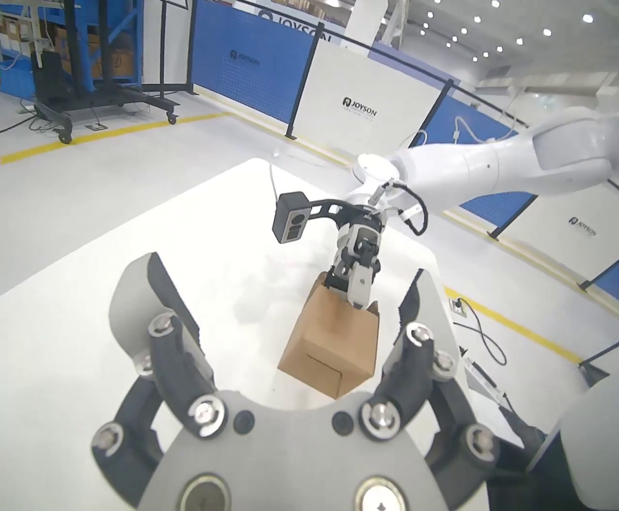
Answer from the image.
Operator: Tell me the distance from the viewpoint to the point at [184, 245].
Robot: Around 0.35 metres
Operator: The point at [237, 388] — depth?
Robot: Around 0.24 metres
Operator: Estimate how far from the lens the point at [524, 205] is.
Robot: Around 2.55 metres
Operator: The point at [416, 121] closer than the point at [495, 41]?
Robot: Yes
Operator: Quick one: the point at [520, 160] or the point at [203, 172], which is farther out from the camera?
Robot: The point at [203, 172]
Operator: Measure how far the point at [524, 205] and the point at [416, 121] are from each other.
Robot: Around 1.62 metres
